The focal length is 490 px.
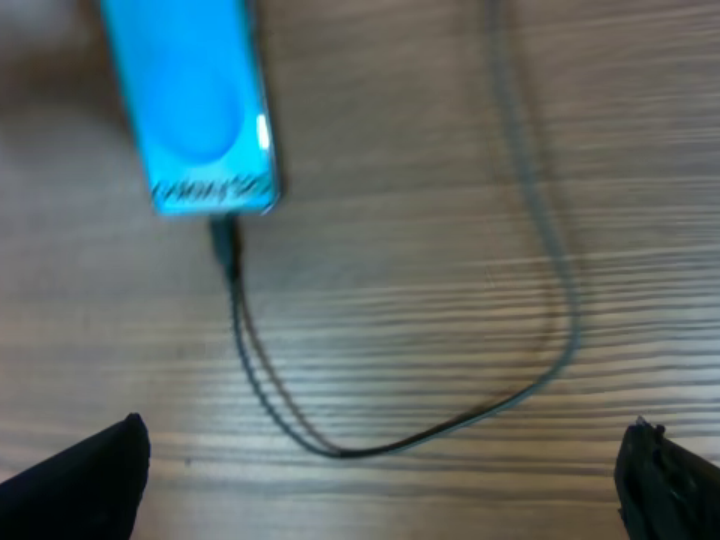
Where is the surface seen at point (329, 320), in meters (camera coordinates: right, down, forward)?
(-0.016, 0.027, 0.265)

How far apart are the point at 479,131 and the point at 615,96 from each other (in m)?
0.057

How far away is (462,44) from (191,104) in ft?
0.416

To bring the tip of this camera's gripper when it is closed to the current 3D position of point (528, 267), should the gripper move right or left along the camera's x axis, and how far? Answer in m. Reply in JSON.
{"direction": "right", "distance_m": 0.076}

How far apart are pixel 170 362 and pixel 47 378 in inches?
3.82

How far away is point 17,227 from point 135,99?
0.397 feet

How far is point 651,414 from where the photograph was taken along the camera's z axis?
9.45 inches

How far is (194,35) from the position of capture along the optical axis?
0.219 meters

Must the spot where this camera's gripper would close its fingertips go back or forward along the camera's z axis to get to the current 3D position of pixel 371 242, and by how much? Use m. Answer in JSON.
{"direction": "forward", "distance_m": 0.149}

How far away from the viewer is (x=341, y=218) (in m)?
0.243

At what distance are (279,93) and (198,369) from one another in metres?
0.169

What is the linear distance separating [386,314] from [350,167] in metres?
0.078

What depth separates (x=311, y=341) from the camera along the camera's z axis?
0.272m

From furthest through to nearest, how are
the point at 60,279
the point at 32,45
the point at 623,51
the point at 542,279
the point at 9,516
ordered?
the point at 60,279 → the point at 32,45 → the point at 542,279 → the point at 623,51 → the point at 9,516

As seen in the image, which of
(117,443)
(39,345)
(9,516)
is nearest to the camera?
(9,516)

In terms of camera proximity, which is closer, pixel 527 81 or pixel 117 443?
pixel 117 443

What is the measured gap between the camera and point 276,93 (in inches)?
9.00

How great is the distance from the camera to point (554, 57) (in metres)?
0.197

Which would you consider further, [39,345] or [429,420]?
[39,345]

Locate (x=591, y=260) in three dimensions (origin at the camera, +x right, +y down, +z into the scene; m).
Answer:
(0.108, -0.005, 0.221)

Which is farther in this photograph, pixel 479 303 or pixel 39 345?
pixel 39 345

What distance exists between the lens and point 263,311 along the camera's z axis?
27.2cm

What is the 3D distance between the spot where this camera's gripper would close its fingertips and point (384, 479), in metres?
0.220

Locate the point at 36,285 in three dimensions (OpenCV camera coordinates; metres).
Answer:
(-0.196, 0.010, 0.303)

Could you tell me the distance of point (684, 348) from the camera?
225mm

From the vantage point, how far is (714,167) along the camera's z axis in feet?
0.645

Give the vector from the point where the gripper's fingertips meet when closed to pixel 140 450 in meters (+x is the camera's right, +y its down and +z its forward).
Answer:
(-0.046, 0.000, 0.000)
